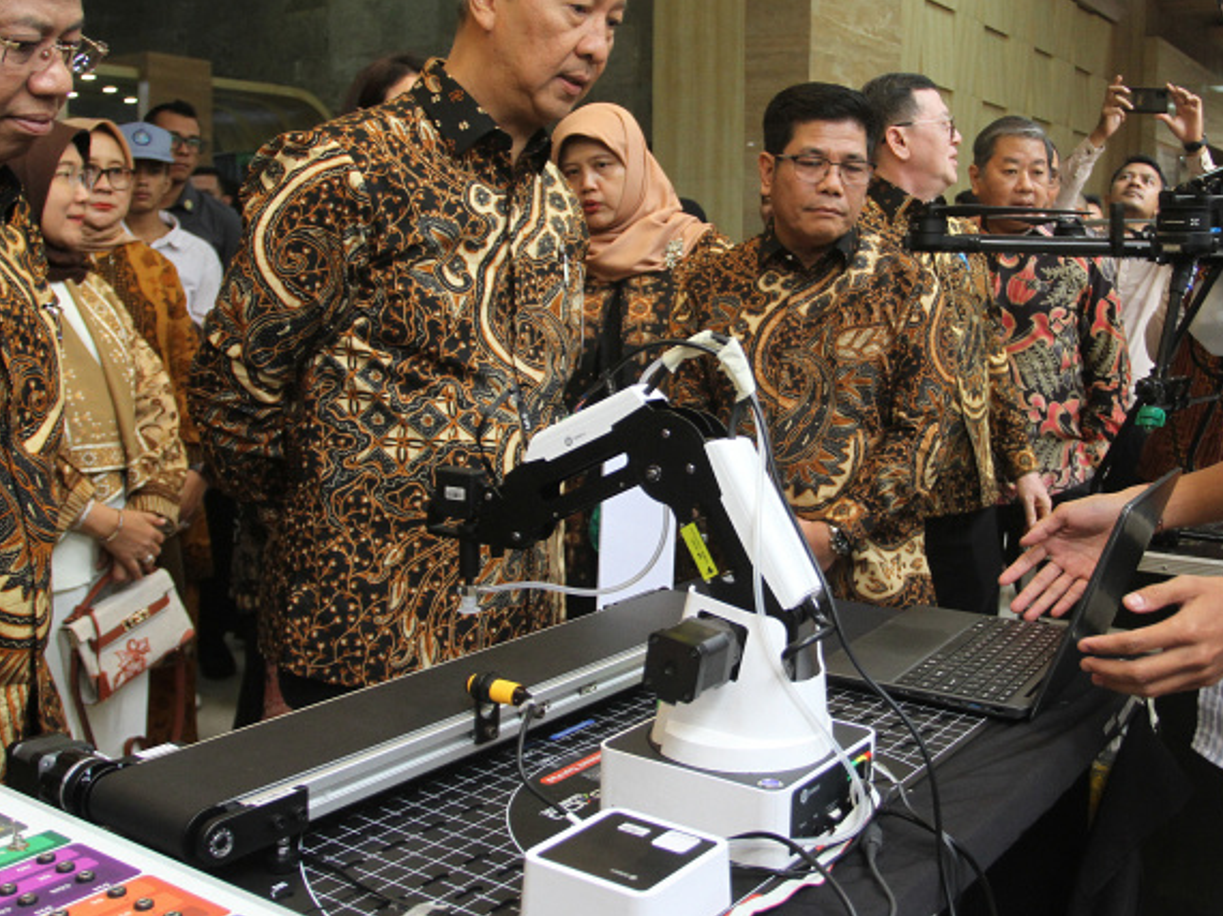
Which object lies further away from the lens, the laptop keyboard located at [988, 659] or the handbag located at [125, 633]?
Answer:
The handbag
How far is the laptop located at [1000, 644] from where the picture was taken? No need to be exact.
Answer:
1.6 m
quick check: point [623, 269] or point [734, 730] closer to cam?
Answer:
Point [734, 730]
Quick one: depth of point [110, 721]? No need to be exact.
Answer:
2.4 m
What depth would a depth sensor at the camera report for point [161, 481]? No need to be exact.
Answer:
2.6 m
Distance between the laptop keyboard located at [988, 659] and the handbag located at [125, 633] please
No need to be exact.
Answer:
1.3 m
